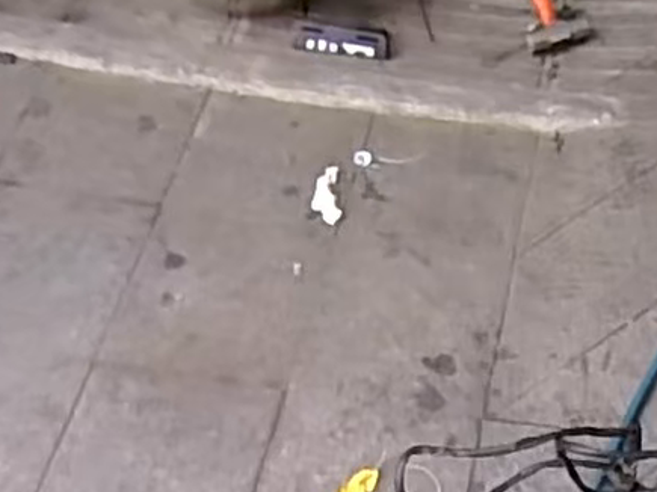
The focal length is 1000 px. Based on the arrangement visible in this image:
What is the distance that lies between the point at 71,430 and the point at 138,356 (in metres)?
0.14

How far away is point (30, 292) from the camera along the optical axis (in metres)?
1.62

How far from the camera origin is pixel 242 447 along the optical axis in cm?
143.0

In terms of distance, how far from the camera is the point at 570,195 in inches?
62.64

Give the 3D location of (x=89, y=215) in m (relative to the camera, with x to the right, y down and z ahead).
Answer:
(-0.371, -0.045, 1.702)

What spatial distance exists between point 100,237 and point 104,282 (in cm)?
9.0

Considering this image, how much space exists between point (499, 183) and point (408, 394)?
40.6 centimetres

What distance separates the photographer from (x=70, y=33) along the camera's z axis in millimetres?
1931

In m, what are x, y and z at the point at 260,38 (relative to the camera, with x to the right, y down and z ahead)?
(-0.109, -0.359, 1.835)

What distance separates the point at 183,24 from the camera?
6.157 ft

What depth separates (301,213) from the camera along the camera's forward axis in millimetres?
1659

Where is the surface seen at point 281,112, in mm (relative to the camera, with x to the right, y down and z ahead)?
(-72, -224, 1769)

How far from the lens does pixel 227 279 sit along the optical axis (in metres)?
1.61

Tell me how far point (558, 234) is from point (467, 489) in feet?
1.46

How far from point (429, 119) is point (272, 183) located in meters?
0.28

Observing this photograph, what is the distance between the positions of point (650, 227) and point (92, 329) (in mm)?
865

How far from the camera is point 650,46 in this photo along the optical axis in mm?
1719

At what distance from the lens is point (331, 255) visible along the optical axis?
1.61 metres
